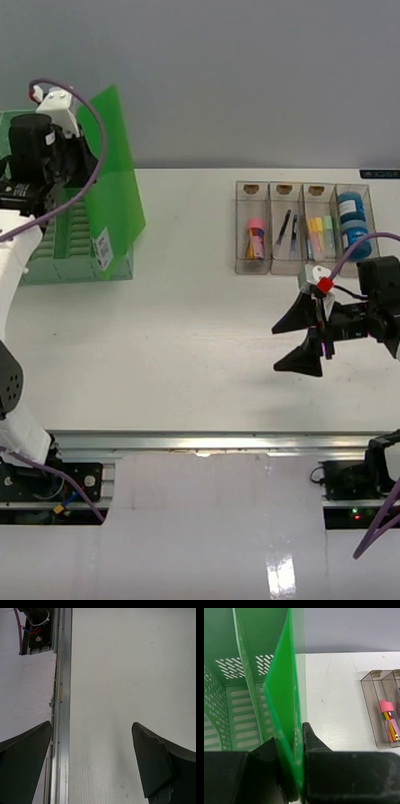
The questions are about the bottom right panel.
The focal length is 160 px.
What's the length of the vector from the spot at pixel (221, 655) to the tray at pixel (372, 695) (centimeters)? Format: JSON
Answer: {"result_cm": 44.4}
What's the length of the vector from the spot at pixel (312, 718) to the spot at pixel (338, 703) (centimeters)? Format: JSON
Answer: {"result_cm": 9.7}
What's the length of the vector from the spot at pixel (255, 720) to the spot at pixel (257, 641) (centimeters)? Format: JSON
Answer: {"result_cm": 21.2}
